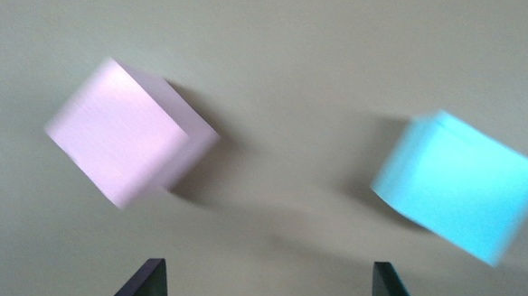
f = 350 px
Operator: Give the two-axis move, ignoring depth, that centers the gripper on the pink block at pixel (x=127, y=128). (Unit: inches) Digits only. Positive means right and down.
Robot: (-3.3, -2.7)
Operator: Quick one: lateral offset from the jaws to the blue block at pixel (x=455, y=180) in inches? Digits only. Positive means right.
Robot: 3.8
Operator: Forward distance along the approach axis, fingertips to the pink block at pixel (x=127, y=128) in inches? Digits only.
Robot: 1.6
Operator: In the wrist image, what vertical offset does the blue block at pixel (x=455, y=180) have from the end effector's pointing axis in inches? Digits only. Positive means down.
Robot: -1.7
